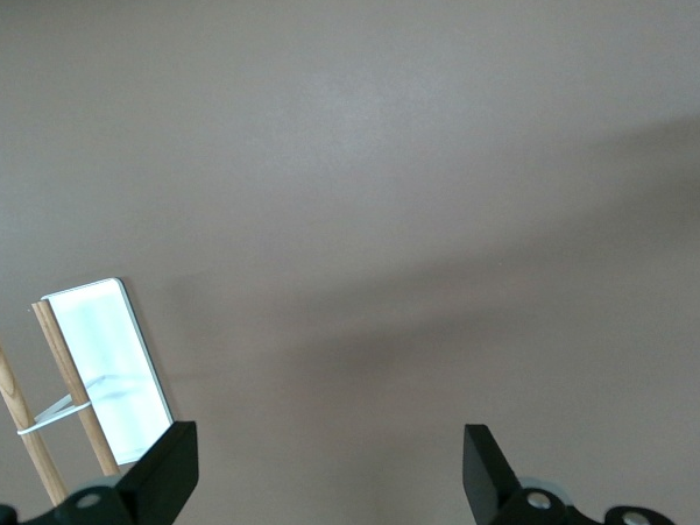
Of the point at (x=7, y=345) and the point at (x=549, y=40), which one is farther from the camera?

The point at (x=7, y=345)

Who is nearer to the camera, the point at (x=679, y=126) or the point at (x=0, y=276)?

The point at (x=679, y=126)

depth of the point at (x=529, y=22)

Approximately 18.6 inches

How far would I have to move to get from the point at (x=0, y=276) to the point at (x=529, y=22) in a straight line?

Approximately 27.2 inches

